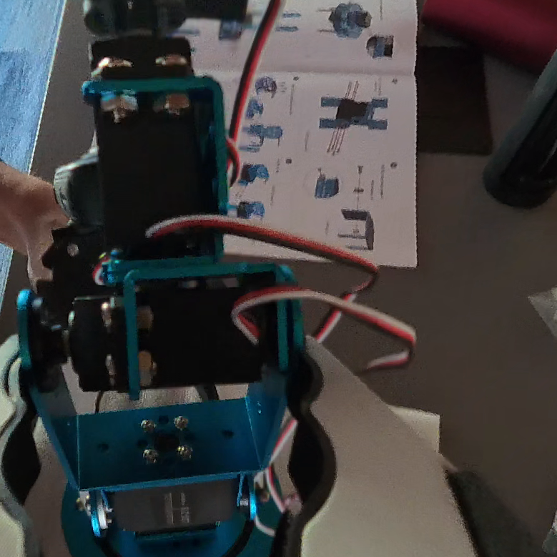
1. Distance of the red cylinder @ (510, 8) from the lens?
About 60.2 cm
2. How far into the scene is the point at (43, 47), counting from the camera?
About 228.3 cm
3. At what distance from the camera does the open manual @ (339, 127) appear?
About 57.2 cm
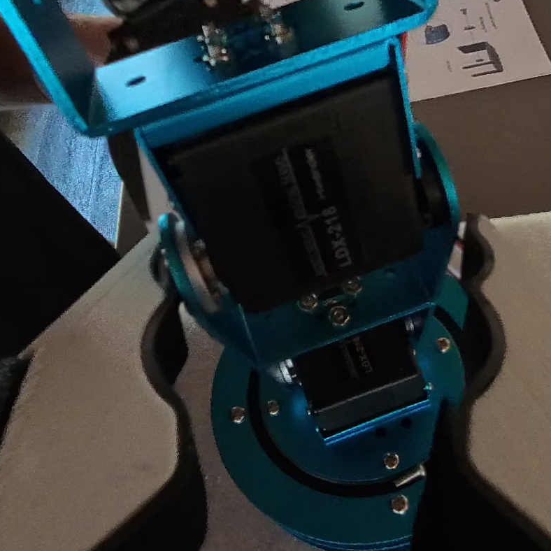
4. Distance of the printed sheet @ (474, 27) from the lens?
About 43.9 cm
5. How far into the scene is the point at (303, 290), counting from the camera?
About 11.3 cm
6. At what distance from the camera does the point at (322, 355) appear?
About 19.0 cm
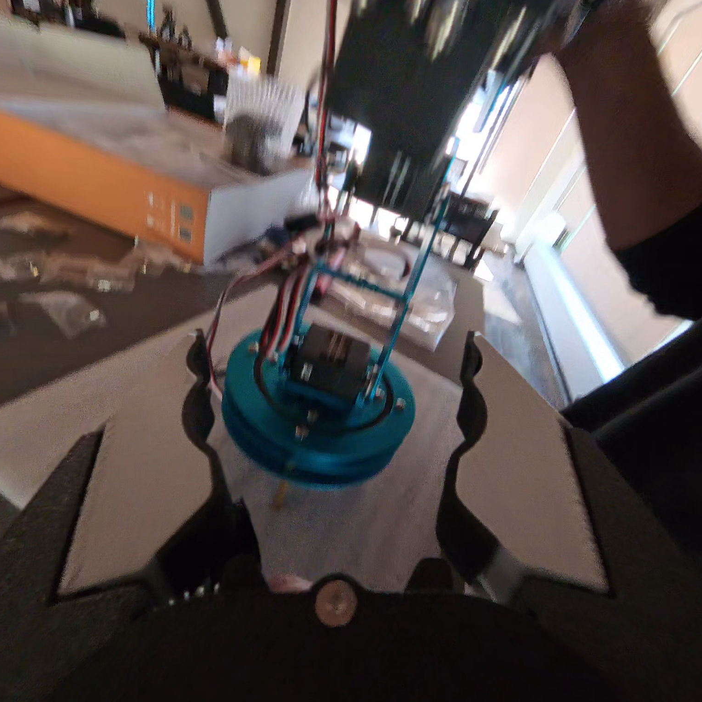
7. Distance of the point at (148, 212) from the lens?
About 41.7 cm
8. How far into the scene is the orange box @ (91, 174), counting from the camera?
About 41.1 cm
9. At what distance from the camera does the point at (240, 551) appear?
About 20.4 cm
